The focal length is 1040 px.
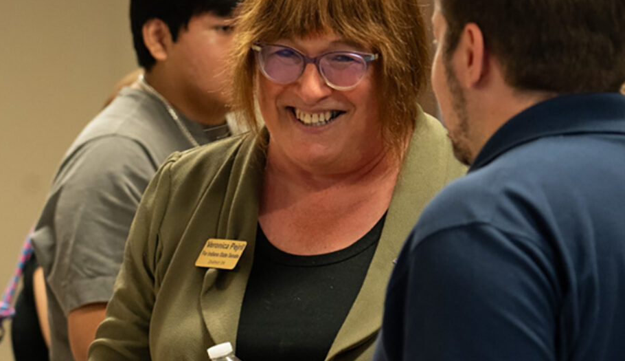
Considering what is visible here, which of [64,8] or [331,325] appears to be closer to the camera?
[331,325]

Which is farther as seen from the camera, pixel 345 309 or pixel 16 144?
pixel 16 144

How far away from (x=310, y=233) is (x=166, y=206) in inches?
10.0

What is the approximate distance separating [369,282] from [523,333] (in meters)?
0.68

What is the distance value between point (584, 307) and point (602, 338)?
34 mm

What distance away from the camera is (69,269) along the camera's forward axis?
6.73 feet

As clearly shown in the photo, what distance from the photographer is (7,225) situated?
487cm

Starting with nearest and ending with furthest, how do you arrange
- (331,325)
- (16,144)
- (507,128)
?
(507,128), (331,325), (16,144)

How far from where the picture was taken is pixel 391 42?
1623 millimetres

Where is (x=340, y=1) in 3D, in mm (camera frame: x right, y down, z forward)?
(43, -276, 1598)

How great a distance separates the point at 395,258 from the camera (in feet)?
5.25

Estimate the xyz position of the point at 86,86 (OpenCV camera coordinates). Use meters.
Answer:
(-1.12, -0.47, 5.20)

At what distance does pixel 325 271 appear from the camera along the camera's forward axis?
1624mm

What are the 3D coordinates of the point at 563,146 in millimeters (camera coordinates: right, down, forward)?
(236, -32, 972)

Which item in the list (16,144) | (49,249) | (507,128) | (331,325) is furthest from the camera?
(16,144)

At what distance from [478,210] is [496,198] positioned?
0.8 inches

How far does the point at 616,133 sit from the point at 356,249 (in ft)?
2.21

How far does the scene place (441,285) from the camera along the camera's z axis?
920 mm

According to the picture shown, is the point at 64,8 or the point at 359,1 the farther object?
the point at 64,8

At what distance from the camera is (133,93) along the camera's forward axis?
7.49 feet

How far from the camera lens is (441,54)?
1038 millimetres

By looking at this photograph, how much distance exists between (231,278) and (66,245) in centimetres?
55

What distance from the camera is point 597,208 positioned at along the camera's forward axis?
94 cm
